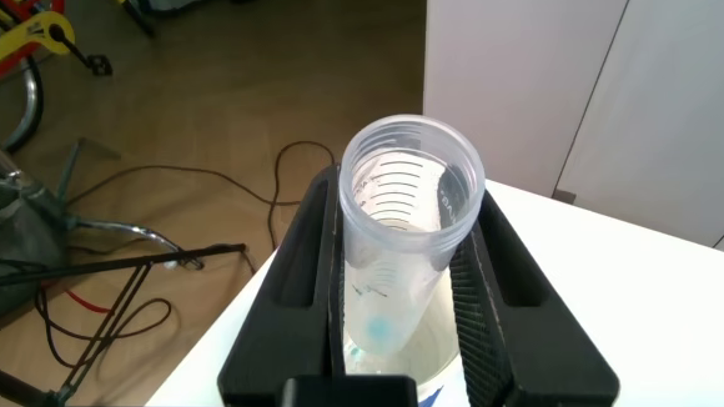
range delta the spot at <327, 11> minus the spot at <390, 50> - 1.2 feet
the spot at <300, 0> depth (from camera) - 8.2 feet
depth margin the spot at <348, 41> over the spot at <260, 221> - 2.6 feet
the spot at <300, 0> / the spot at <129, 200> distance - 5.6 feet
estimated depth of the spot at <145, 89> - 6.4 feet
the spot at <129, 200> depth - 4.7 feet
